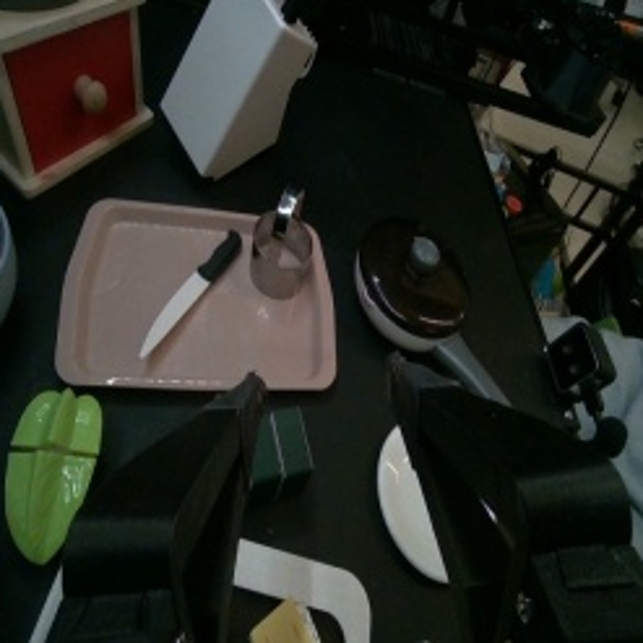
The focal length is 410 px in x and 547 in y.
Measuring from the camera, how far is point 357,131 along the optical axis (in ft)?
1.887

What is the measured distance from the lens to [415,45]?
0.718m

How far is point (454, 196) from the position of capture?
0.562 m

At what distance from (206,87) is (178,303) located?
0.584ft

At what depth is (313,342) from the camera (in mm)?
388

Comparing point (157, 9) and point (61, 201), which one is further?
point (157, 9)

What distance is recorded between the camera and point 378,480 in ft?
1.073

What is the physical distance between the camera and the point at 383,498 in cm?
32.1

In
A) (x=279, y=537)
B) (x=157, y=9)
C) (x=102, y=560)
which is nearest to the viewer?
(x=102, y=560)

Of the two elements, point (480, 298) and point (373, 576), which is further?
point (480, 298)

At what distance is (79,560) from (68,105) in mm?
417

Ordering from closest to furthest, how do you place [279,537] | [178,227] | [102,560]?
[102,560]
[279,537]
[178,227]

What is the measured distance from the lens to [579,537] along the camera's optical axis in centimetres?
7.2

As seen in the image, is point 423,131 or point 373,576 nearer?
point 373,576

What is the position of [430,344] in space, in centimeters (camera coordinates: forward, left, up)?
(39.1, -10.4, -1.7)

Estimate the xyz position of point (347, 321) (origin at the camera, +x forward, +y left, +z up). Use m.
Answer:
(0.412, -0.026, 0.000)

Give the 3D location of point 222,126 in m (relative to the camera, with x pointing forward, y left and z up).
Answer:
(0.411, 0.100, 0.148)

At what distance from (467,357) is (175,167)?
1.135 feet

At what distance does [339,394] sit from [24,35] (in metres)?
0.337

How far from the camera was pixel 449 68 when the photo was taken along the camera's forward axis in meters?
0.710

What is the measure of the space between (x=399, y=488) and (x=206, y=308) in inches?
8.14

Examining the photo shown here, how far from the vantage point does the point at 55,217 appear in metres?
0.384

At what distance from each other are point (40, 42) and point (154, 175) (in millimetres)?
130
